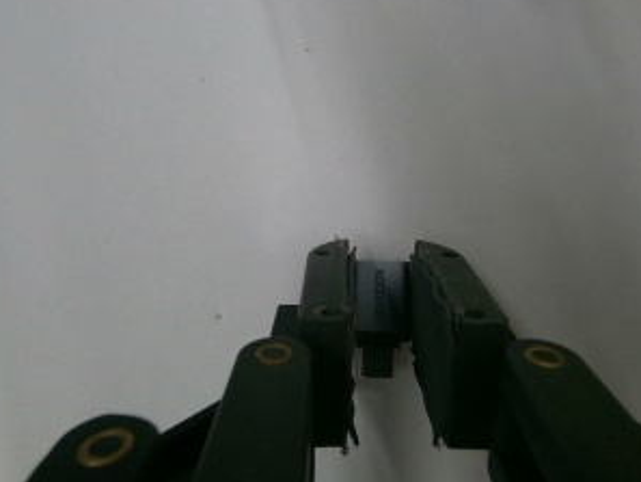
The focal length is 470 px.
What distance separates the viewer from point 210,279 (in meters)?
0.118

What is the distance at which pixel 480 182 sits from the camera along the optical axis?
0.117 metres

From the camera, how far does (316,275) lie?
83 millimetres

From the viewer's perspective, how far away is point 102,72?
0.431ft

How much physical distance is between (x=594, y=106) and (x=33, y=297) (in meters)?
0.152

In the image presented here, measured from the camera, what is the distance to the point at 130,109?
0.129 metres

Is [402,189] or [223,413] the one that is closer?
[223,413]

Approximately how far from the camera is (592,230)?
0.112m

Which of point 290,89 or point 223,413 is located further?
point 290,89

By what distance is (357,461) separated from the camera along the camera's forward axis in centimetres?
10.8

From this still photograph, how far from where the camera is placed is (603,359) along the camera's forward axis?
4.19 inches

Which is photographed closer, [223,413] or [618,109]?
[223,413]

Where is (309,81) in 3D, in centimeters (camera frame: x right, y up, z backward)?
(-0.3, 4.3, -12.6)

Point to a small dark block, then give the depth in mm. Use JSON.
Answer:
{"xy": [378, 299], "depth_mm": 89}

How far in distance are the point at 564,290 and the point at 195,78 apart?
11.0 centimetres

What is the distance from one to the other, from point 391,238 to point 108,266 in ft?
0.237

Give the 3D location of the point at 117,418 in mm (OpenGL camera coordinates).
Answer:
(-26, -23, -61)

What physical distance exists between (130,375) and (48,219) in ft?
0.154
